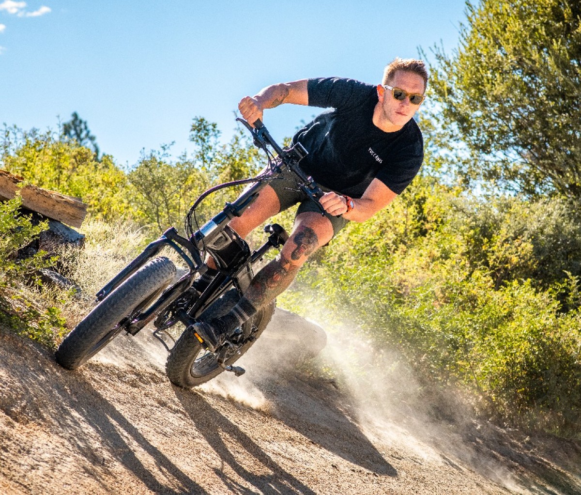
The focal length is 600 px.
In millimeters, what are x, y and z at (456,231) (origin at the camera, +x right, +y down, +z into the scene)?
(3965, -387, 14375)

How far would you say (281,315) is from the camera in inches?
289

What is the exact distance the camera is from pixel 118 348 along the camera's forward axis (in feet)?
16.8

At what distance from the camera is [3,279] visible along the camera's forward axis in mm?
4289

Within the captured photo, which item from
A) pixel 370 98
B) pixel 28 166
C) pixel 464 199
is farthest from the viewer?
pixel 464 199

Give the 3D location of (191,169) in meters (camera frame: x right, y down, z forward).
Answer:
(-2.04, -1.60, 12.38)

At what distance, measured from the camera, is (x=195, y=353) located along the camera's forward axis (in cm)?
439

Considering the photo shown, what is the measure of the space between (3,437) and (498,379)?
753 cm

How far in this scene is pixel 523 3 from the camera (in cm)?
1714

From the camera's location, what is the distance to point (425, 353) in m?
8.31

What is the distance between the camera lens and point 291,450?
472 centimetres

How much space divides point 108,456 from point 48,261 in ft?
6.06

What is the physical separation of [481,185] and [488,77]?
3.21 m

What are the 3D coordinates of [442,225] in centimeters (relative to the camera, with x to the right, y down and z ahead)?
(379, -54, 1499)

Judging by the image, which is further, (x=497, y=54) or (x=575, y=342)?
(x=497, y=54)

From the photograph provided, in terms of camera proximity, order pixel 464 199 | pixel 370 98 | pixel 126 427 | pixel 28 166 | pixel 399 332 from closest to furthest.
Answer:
pixel 126 427 → pixel 370 98 → pixel 399 332 → pixel 28 166 → pixel 464 199

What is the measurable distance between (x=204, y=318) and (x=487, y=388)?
612cm

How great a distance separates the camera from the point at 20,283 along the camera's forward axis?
5.09 m

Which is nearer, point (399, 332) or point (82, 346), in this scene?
point (82, 346)

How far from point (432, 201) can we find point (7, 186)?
11.4 meters

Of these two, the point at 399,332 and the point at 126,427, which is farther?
the point at 399,332

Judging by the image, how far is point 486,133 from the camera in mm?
18469

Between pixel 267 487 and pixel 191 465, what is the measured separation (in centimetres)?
53
